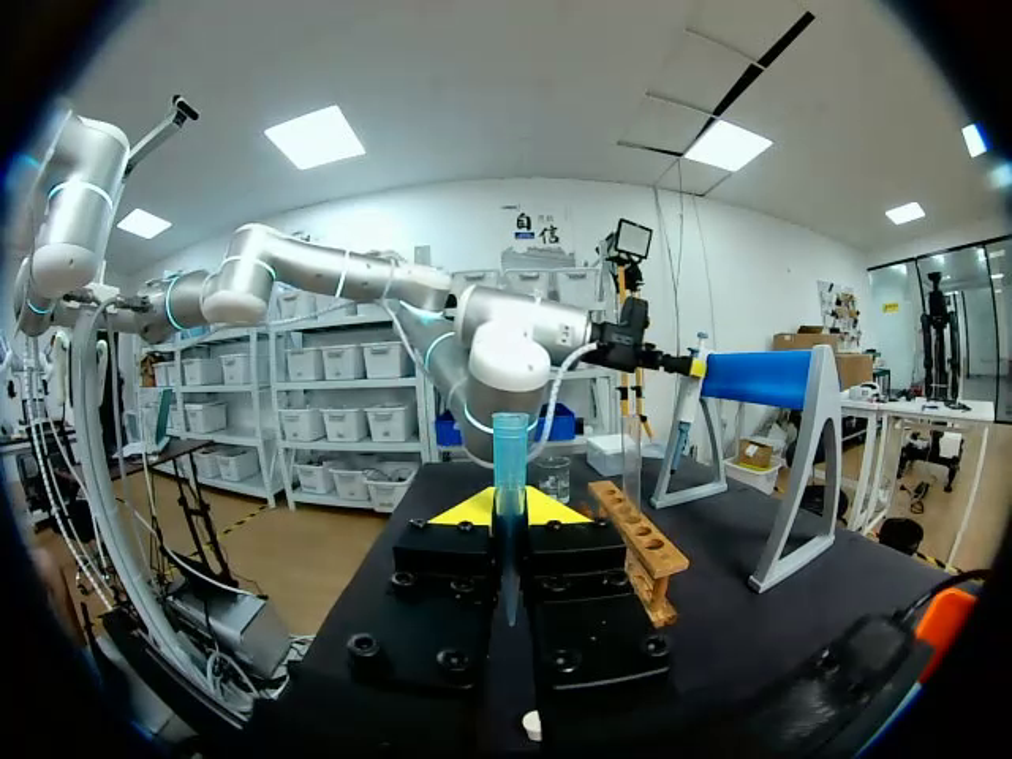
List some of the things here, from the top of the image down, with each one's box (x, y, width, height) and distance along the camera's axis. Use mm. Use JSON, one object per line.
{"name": "white storage bin", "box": [555, 267, 44, 41], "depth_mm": 2053}
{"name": "white storage bin", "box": [503, 269, 49, 28], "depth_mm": 2065}
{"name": "white box", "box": [362, 342, 49, 36], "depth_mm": 2034}
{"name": "white storage bin", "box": [321, 345, 44, 35], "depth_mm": 2022}
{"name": "white storage bin", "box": [286, 348, 37, 33], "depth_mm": 2011}
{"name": "blue roll", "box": [702, 351, 109, 60], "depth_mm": 313}
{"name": "white storage bin", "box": [220, 353, 49, 33], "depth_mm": 1888}
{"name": "white storage bin", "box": [365, 402, 52, 39], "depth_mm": 2020}
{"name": "white box", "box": [321, 408, 47, 33], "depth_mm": 1991}
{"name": "white storage bin", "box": [280, 410, 44, 31], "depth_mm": 1943}
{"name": "cardboard box", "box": [737, 438, 36, 32], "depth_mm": 1817}
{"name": "white storage bin", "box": [724, 457, 59, 38], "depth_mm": 1680}
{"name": "white storage bin", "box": [365, 462, 54, 50], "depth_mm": 1863}

